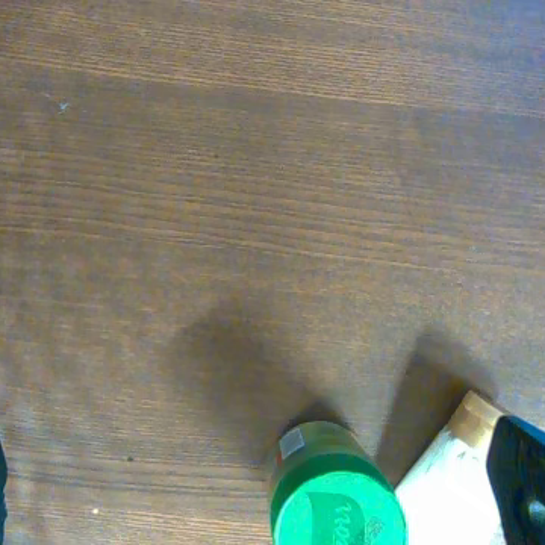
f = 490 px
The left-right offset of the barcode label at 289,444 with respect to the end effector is 25 millimetres to the right.
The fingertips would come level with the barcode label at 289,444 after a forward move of 147 millimetres.
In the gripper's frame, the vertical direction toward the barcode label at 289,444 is down.
